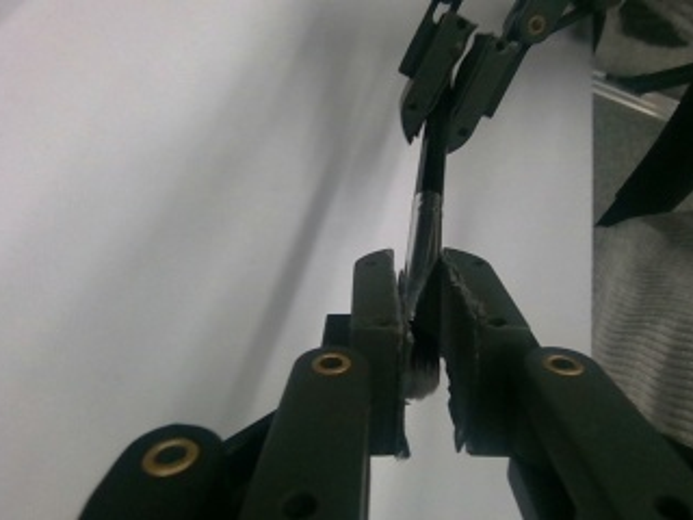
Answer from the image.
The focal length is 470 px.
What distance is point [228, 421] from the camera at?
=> The depth is 7 in.
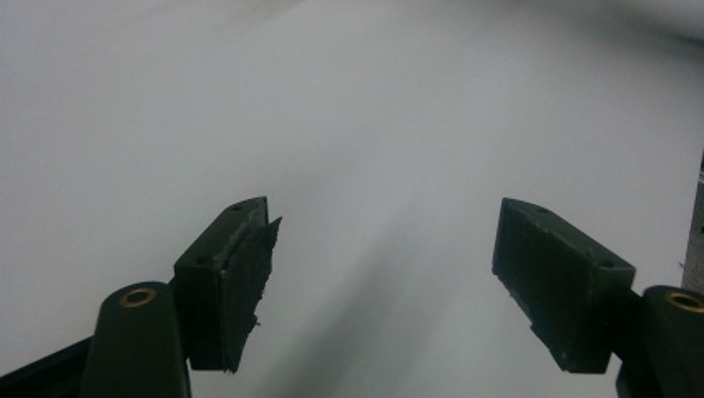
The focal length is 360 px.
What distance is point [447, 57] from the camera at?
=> The depth is 10 in.
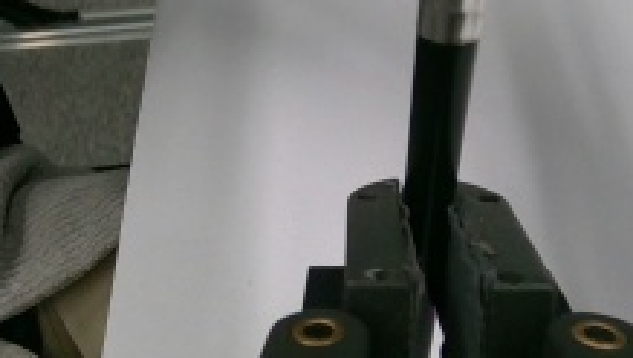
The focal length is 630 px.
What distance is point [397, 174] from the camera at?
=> The depth is 9 in.
